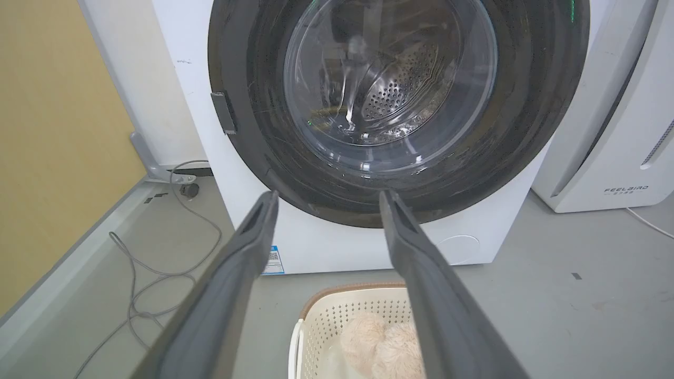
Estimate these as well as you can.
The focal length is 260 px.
**For this photo, is the spot at pixel (402, 157) or the spot at pixel (218, 293) closer to the camera?**
The spot at pixel (218, 293).

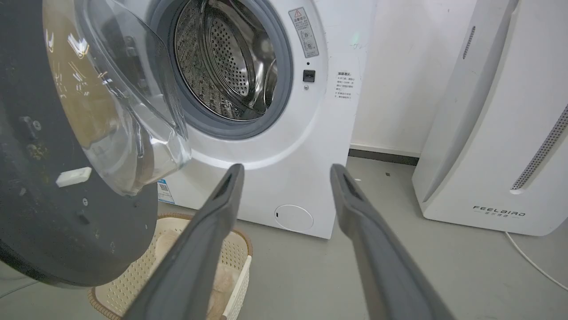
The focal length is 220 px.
**For this photo, is the spot at pixel (472, 198) or the spot at pixel (199, 289) closer to the camera?**
The spot at pixel (199, 289).

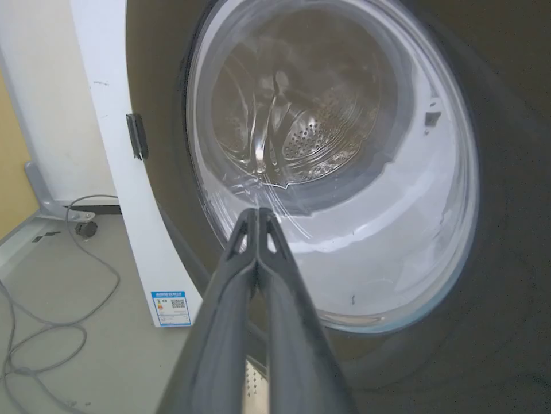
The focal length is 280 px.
**For this photo, is the spot at pixel (39, 129) or the spot at pixel (118, 345) closer to the camera?**
The spot at pixel (118, 345).

